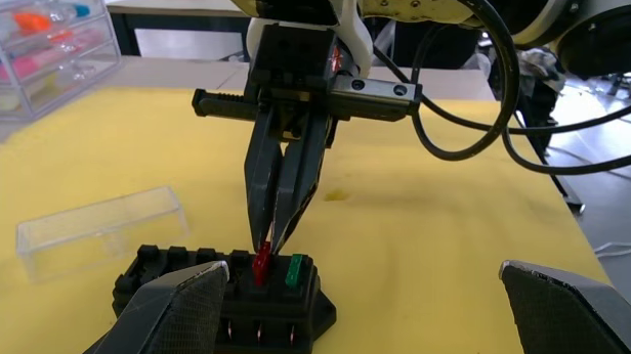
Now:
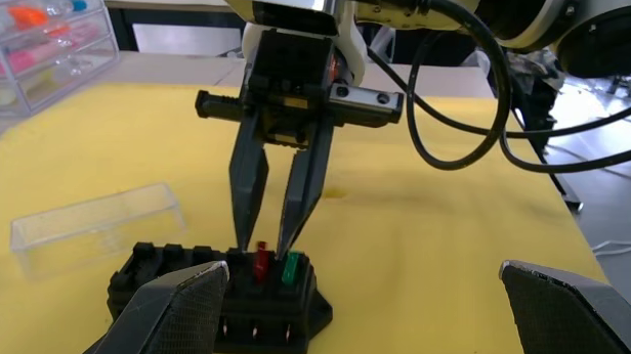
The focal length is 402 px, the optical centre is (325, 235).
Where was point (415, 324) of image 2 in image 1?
[418, 326]
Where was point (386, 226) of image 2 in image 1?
[389, 228]
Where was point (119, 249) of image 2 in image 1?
[123, 251]
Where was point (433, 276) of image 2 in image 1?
[436, 278]
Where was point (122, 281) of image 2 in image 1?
[127, 284]
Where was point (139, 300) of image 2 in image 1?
on the gripper
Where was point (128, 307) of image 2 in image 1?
on the gripper
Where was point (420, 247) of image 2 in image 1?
[423, 248]
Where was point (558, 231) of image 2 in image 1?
[561, 232]
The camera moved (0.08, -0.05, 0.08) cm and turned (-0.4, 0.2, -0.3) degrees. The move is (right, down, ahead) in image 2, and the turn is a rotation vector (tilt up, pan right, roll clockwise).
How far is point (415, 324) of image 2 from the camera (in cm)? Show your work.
Same point in image 1: (418, 326)
Lens distortion: small
Corrected for the turn = (418, 326) rotated by (0.4, -0.2, 0.3) degrees = (416, 323)
Shift in x = 416 - 415 = 1 px, too small to triangulate
Estimated depth ~ 19.1 cm
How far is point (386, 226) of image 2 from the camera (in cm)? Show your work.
Same point in image 1: (389, 228)
Lens distortion: small
Corrected for the turn = (389, 228) rotated by (0.4, -0.2, 0.3) degrees = (388, 226)
Shift in x = 388 - 386 = 2 px, too small to triangulate
Estimated depth ~ 25.8 cm
